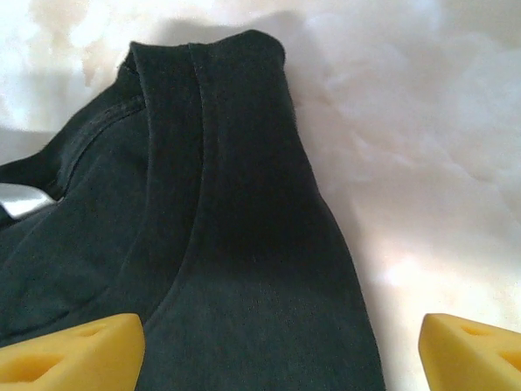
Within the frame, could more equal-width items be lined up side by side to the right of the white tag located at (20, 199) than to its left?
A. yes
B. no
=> A
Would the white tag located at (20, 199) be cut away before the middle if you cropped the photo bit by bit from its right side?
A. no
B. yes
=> A
